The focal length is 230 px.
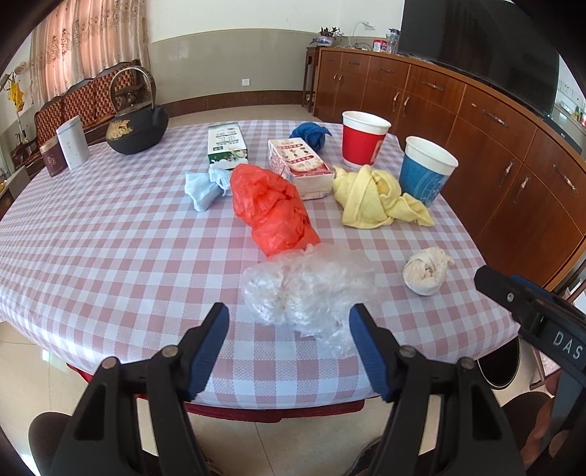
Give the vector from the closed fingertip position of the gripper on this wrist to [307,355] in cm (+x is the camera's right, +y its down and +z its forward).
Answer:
(1.5, 3.8, 1.2)

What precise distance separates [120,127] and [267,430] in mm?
736

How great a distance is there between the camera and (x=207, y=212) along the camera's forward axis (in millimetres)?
237

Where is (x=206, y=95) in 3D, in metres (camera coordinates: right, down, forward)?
(-0.875, -1.692, 1.926)

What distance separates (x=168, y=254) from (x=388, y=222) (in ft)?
0.757

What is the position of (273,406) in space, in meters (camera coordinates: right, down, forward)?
(-0.010, 0.122, 0.144)

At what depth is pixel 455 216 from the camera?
0.259 m

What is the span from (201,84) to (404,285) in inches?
103.98

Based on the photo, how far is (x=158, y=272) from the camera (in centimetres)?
17.9

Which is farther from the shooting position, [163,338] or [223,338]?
[163,338]

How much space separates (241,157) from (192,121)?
2.130 m

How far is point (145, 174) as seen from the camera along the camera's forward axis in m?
0.297

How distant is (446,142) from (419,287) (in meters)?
1.016

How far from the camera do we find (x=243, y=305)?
6.53 inches

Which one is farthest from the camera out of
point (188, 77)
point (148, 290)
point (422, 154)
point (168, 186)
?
point (188, 77)

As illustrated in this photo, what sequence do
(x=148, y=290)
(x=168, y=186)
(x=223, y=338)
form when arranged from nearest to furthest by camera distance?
1. (x=223, y=338)
2. (x=148, y=290)
3. (x=168, y=186)

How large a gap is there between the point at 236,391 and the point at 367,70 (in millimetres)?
1680

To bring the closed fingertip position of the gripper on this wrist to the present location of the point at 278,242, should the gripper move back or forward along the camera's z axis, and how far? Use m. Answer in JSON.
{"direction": "forward", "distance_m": 0.035}

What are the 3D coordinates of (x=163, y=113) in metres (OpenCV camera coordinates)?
(-0.245, -0.273, 0.338)

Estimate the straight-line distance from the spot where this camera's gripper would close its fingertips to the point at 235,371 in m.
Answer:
0.058

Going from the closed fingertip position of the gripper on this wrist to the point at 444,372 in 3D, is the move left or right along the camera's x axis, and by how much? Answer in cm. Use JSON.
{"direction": "right", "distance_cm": 6.1}

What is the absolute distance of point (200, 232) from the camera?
21.5cm

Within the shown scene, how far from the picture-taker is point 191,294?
0.169 meters

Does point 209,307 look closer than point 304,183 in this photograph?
Yes

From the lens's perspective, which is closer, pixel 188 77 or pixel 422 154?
pixel 422 154

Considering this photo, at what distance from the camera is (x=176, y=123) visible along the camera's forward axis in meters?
1.812

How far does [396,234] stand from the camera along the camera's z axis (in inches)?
8.90
